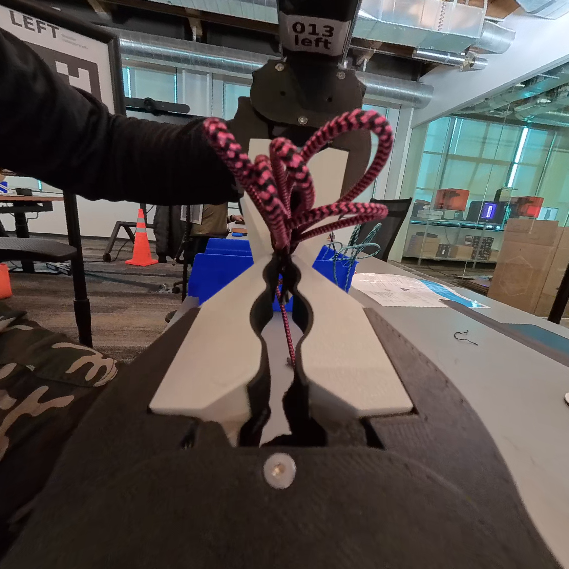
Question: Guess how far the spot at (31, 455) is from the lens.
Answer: 10.5 in

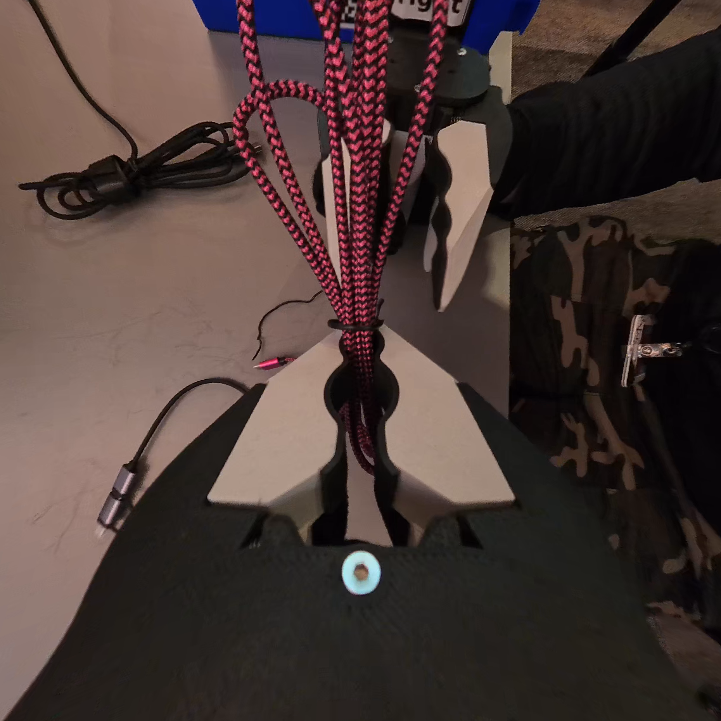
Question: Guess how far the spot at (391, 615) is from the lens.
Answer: 1.8 in

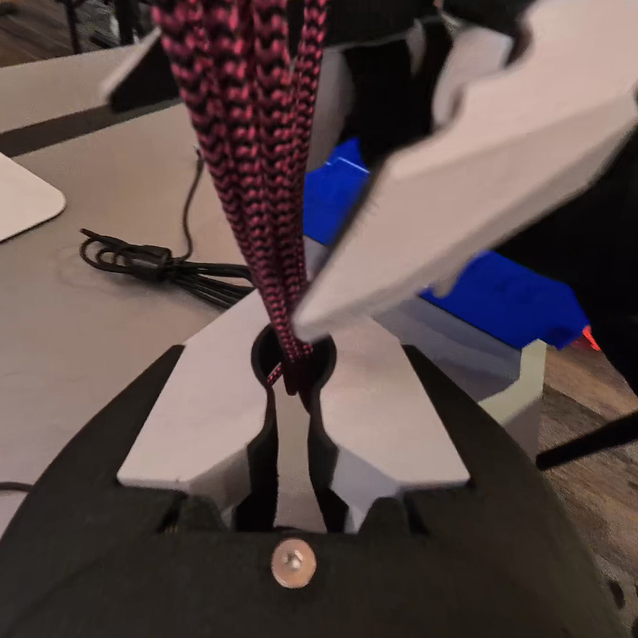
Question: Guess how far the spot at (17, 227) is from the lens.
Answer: 11.8 in

